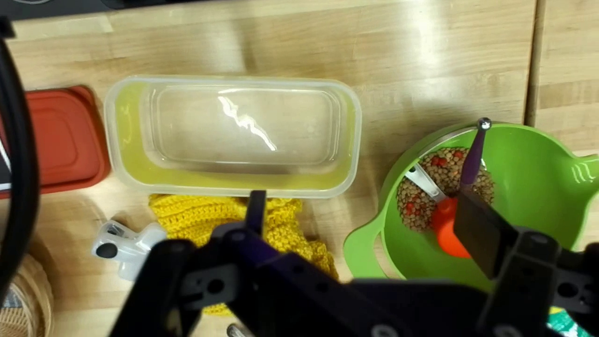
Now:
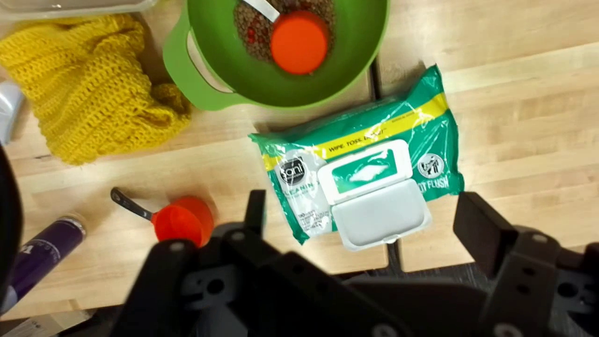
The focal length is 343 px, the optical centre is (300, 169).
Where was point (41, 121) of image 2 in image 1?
hidden
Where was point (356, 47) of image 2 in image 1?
hidden
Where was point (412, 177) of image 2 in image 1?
out of view
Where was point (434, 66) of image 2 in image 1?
hidden
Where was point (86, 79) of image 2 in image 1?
hidden
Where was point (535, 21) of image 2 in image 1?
out of view
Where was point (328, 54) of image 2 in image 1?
hidden
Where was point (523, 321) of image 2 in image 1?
on the gripper
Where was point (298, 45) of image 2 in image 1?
hidden
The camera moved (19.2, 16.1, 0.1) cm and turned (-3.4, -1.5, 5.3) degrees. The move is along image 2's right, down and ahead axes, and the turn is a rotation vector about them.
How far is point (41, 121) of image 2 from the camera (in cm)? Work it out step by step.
Match in image 1: hidden, so can't triangulate
Depth by eye ≈ 40.5 cm
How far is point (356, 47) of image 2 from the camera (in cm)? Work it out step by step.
Match in image 1: hidden, so can't triangulate
Depth by eye ≈ 36.9 cm
